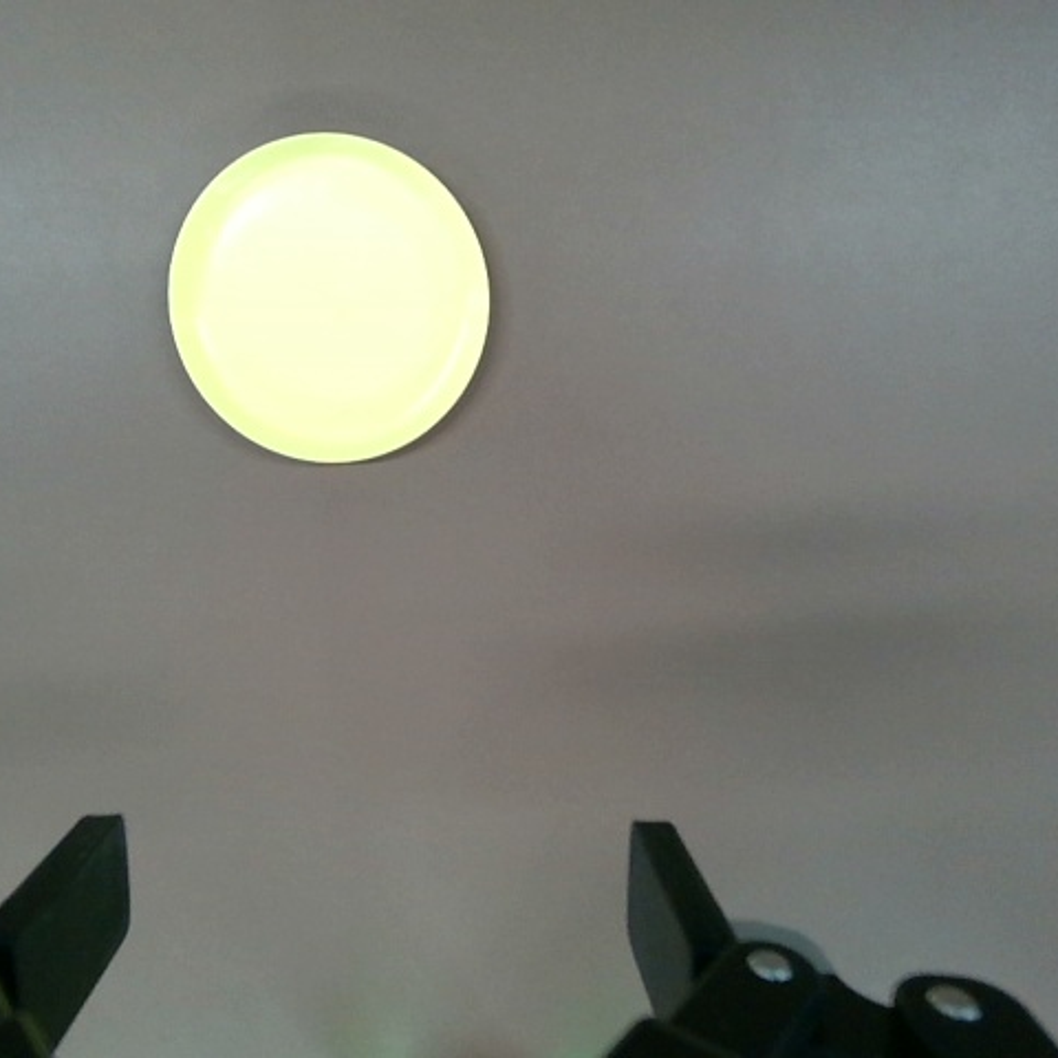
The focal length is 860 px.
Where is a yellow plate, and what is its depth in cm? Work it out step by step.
Location: (329, 274)
Opposite edges: (329, 133), (329, 461)
Apparent size = 461 - 133 = 328 px
Actual size ≈ 18.6 cm
Depth = focal length × actual size / apparent size = 860 × 18.6 / 328 = 48.8 cm
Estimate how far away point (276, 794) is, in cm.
57.4
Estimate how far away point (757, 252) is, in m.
0.503
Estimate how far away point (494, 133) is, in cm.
48.8
